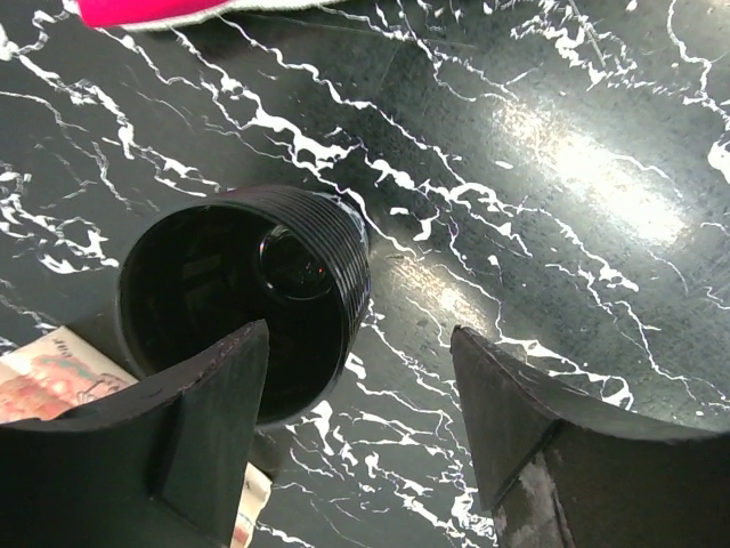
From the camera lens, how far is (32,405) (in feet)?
0.919

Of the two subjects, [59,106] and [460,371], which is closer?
[460,371]

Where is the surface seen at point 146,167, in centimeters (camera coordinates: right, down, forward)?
(-14.9, -7.5, 30.0)

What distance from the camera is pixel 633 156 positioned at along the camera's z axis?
10.12 inches

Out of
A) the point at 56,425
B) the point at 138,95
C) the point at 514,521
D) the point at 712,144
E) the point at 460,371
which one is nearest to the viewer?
the point at 56,425

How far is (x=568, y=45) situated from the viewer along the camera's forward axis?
0.245 m

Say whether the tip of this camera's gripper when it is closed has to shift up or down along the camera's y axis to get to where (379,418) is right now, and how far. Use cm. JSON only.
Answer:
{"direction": "down", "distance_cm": 8.5}

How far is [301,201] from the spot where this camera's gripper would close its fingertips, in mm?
63

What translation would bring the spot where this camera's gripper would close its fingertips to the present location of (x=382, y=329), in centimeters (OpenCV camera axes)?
(1.3, 1.6, 16.1)

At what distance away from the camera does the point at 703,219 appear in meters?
0.262

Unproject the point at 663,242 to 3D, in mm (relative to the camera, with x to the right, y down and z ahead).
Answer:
(181, -22, 268)

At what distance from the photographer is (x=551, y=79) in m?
0.251

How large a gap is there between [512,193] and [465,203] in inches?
1.13

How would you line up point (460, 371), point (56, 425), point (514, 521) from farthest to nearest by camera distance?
point (460, 371) > point (514, 521) > point (56, 425)

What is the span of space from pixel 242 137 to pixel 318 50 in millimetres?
72

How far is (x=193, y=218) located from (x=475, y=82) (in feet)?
0.591

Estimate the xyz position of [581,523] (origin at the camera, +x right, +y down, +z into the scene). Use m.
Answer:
(0.032, 0.037, 0.066)

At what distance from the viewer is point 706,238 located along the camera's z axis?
10.41 inches

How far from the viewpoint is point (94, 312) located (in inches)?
13.33

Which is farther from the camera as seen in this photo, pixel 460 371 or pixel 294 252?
pixel 294 252

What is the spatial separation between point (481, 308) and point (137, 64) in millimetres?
273

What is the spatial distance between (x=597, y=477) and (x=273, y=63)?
0.277 m

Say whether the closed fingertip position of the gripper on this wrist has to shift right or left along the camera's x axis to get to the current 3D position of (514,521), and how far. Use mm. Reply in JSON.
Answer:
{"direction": "right", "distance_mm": 32}

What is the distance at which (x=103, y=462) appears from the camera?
0.056m

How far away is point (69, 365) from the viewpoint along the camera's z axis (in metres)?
0.320

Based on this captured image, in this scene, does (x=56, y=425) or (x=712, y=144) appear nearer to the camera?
(x=56, y=425)

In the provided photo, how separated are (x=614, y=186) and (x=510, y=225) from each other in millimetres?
63
